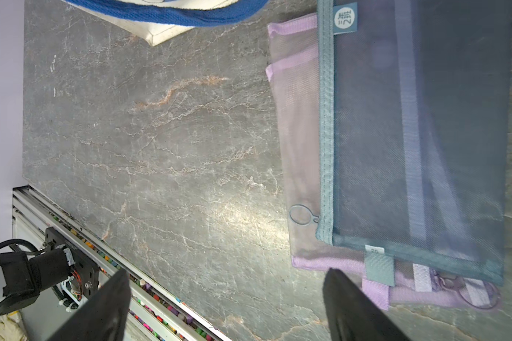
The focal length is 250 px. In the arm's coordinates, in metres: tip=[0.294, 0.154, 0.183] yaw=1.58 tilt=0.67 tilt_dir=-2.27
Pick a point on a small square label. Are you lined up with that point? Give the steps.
Small square label: at (345, 11)
Where the gripper would land if it went straight down: (317, 195)
Gap right in the image ≈ 0.022 m
Gap up in the image ≈ 0.149 m
Image right, in the arm's axes = (cos(yaw), sin(yaw)) = (cos(1.58), sin(1.58)) = (-0.009, 1.000)
Image up, in the arm's axes = (-sin(yaw), cos(yaw)) = (-1.000, -0.009)
Move = gap right * image right + gap up * image up = 0.022 * (-0.009, 1.000) + 0.149 * (-1.000, -0.009) = (-0.149, 0.021) m
Target = tip + move = (0.294, 0.154) + (-0.149, 0.021) = (0.145, 0.175) m
Length of the move = sqrt((-0.149)^2 + 0.021^2) = 0.150 m
Lined up (within 0.02 m)? 0.150 >= 0.02, so no
